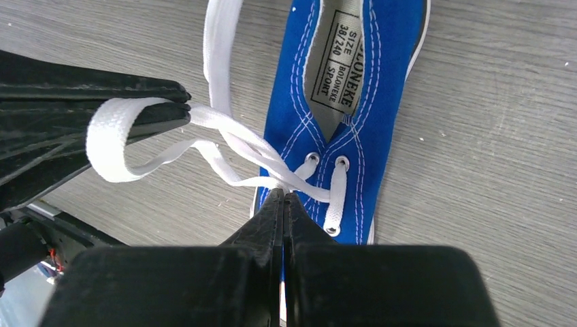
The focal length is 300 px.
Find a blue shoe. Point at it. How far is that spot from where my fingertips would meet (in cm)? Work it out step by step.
Where the fingertips would meet: at (284, 198), depth ≈ 14.9 cm
Blue shoe: at (351, 44), depth ≈ 15.3 cm
Forward = object depth - fingertip depth = 15.3 - 14.9 = 0.4 cm
Right of the fingertips ≈ 3.5 cm
Down from the fingertips ≈ -7.9 cm
Distance = √(forward² + right² + down²) = √(0.4² + 3.5² + (-7.9)²) = 8.6 cm
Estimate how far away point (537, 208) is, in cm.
16.5
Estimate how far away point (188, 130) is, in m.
0.239
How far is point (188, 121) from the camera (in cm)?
11.1
